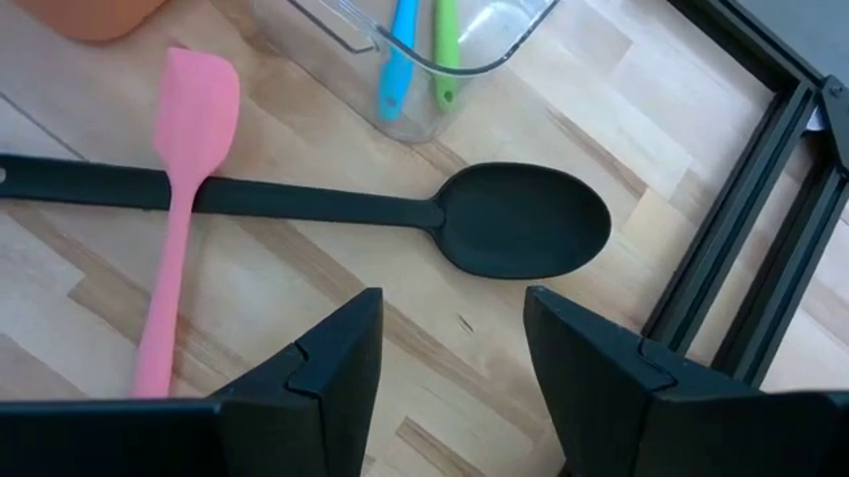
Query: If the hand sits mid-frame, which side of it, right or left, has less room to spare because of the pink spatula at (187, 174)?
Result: left
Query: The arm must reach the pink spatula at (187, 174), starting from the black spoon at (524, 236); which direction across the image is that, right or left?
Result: left
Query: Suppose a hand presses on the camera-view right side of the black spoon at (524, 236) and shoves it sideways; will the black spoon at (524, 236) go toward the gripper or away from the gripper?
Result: toward the gripper
